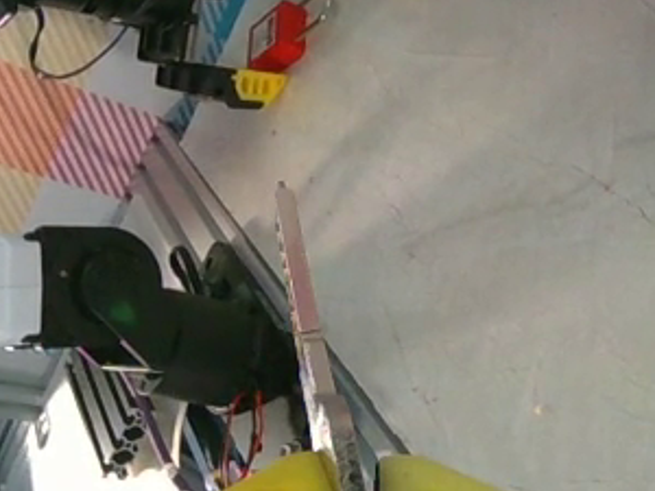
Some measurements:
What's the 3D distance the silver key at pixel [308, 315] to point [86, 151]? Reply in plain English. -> Approximately 703 mm.
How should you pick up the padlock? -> Grip its red body firmly from the sides.
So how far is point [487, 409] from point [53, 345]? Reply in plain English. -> Around 214 mm, point to point.
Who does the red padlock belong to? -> I can't tell from the photo.
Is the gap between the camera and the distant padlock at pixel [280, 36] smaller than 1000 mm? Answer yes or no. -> yes
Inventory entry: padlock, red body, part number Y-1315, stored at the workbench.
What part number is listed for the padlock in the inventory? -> Y-1315
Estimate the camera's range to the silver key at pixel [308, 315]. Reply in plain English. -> Roughly 94 mm from the viewpoint.
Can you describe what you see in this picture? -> My yellow gripper fingers hold a long metallic, key-like object over a pale, scuffed surface, with a red padlock, black robot parts and metal rails nearby.
